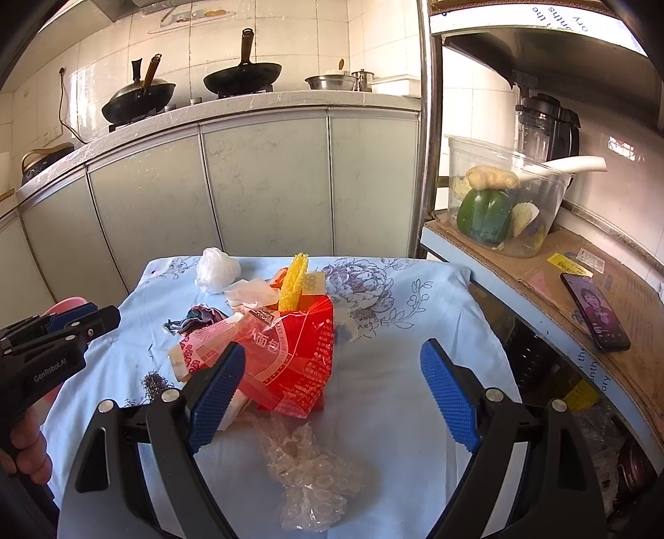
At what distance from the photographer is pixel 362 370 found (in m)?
0.235

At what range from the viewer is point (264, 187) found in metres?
0.744

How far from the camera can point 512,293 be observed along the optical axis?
28.6 cm

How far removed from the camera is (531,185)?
27.0cm

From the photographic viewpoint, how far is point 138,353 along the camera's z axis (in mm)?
238

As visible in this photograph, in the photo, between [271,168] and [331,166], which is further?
[331,166]

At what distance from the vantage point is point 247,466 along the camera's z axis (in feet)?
0.498

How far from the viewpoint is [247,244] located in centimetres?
81.9

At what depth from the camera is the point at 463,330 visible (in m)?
0.258

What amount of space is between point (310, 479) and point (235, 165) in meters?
0.760

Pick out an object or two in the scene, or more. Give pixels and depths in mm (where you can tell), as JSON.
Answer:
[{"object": "pink bin", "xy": [68, 304]}, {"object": "yellow foam net", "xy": [293, 281]}, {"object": "red wrapper", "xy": [299, 365], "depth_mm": 175}, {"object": "bench", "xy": [414, 373]}]

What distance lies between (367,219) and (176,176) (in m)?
0.697

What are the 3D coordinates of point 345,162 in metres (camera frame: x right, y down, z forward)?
(0.044, -0.378, 0.811)

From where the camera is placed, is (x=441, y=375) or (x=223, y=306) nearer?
(x=441, y=375)

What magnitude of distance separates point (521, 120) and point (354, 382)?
0.595 meters

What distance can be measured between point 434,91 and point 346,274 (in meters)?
0.333

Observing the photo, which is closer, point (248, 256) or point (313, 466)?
point (313, 466)

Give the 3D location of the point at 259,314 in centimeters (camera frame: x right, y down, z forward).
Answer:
(-5.7, 3.2, 19.3)
